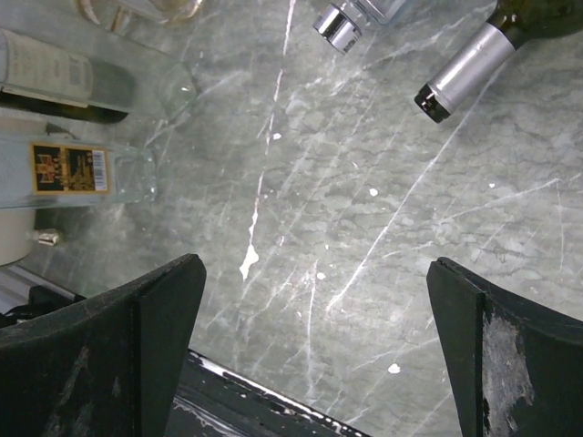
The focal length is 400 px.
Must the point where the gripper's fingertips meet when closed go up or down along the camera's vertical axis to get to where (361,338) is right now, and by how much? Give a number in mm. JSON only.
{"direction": "down", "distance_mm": 93}

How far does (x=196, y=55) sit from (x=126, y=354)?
39.5 cm

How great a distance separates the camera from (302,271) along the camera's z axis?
1.265 feet

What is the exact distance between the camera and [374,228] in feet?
1.139

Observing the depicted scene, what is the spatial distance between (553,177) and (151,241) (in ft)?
1.367

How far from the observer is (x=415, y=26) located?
1.041 feet

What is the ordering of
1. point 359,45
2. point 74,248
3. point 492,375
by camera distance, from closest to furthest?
point 492,375
point 359,45
point 74,248

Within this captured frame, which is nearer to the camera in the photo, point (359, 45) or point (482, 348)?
point (482, 348)

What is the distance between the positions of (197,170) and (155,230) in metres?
0.094

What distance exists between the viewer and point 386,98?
1.095 ft

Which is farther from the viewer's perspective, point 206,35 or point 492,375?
point 206,35

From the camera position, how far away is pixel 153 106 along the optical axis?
17.93 inches

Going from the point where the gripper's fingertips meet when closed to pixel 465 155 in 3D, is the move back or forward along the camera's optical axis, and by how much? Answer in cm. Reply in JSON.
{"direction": "forward", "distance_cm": 15.7}

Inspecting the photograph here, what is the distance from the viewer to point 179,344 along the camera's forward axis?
132 millimetres

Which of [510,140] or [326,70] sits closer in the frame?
[510,140]

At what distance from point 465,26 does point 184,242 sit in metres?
0.351

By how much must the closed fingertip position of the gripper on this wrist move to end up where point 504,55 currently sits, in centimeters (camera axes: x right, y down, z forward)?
(13.2, -12.6, 9.9)

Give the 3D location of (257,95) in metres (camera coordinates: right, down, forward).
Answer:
(-0.033, -0.123, 0.397)

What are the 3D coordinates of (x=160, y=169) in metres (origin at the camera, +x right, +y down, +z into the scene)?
(-0.148, -0.056, 0.467)

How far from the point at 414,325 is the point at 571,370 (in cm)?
29.4

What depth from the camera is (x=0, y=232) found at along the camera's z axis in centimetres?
46.8

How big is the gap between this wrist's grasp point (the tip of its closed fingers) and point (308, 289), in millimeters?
241

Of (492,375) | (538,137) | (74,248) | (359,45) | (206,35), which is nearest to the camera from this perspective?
(492,375)

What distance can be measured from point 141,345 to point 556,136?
30.3cm

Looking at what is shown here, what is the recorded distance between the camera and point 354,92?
0.347 meters

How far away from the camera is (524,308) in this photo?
0.087 meters

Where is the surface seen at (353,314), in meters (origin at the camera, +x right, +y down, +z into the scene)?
(0.058, 0.089, 0.363)
